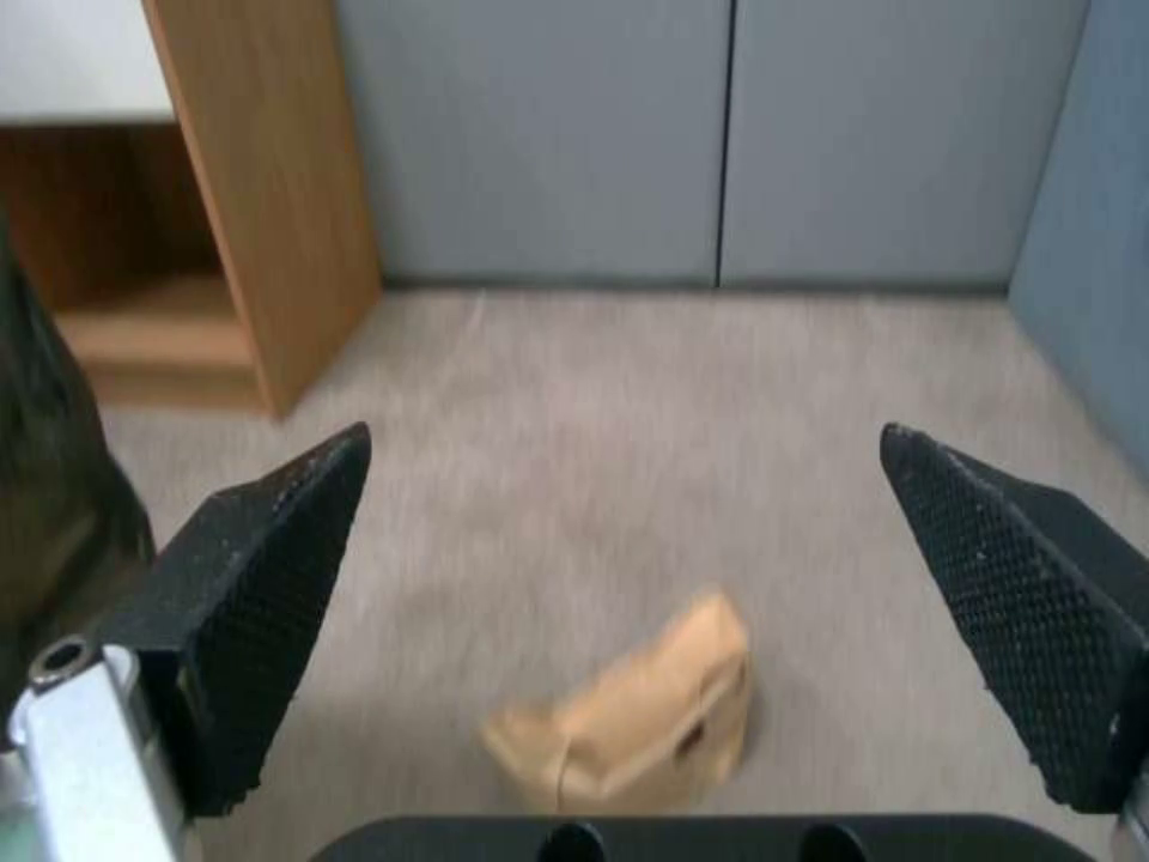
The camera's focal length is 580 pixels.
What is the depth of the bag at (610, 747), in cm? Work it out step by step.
Physical size ≈ 15.1 cm
Opposite edges: (523, 797), (752, 668)
Size in the image = sqrt((752 - 523)^2 + (797 - 668)^2) = 263 px
Distance = focal length * physical size / size in the image = 580 * 15.1 / 263 = 33.3 cm
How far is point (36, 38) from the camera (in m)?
0.523
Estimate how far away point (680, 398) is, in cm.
66.7
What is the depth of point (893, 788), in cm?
36.2
